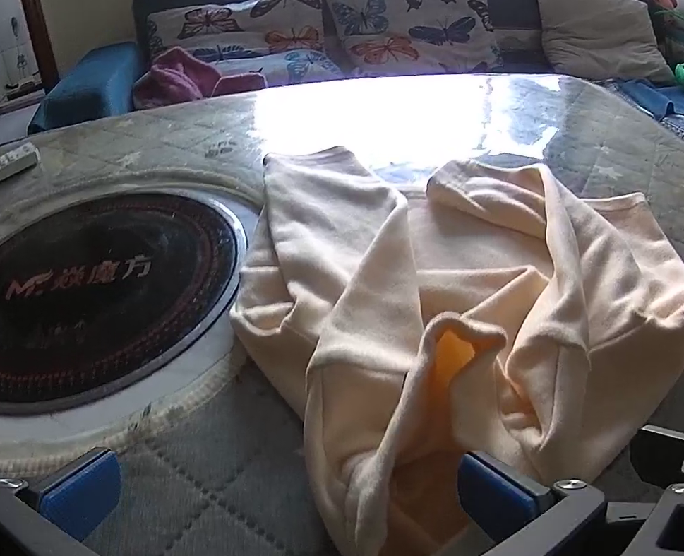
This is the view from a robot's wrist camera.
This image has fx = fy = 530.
Q1. What's nearer the camera in this picture, point [541, 417] or the cream sweater at [470, 281]?
A1. point [541, 417]

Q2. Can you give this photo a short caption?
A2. A crumpled cream garment lies on a table in front of a sofa with patterned cushions.

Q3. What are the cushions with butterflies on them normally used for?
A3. Resting or leaning on comfortably

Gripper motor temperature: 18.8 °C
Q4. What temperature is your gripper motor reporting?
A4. My gripper motor is reporting 18.8 °C.

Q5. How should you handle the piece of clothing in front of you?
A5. Grip the fabric gently by an edge and lift it slowly so it doesn't snag or drag other things along.

